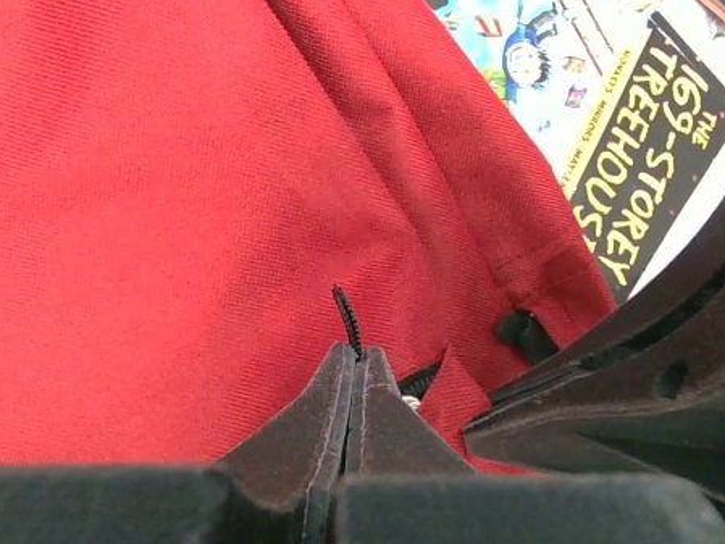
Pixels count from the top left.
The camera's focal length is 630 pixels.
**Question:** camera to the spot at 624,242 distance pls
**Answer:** About 280 millimetres.

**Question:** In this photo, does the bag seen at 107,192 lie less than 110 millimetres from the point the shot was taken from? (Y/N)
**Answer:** N.

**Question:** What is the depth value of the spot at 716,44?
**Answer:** About 319 millimetres.

